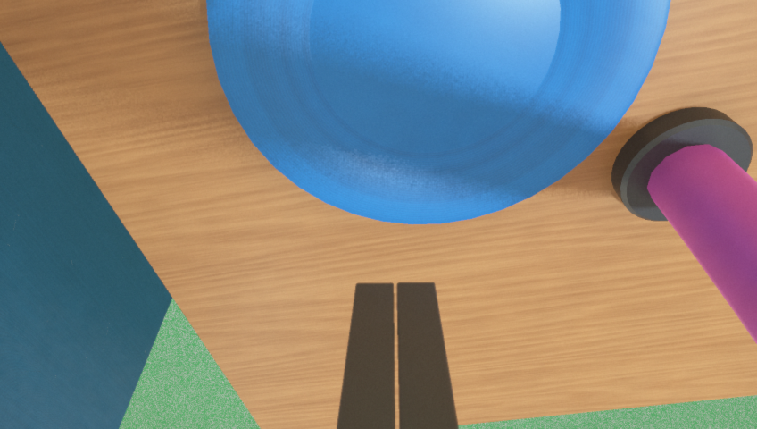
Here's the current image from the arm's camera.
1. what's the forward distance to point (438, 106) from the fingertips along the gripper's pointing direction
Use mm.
221
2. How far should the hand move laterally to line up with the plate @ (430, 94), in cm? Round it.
3 to the right
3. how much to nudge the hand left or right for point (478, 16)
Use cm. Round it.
5 to the right
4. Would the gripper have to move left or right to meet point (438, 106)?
right
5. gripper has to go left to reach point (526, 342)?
No
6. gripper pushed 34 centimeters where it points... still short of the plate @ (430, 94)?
No
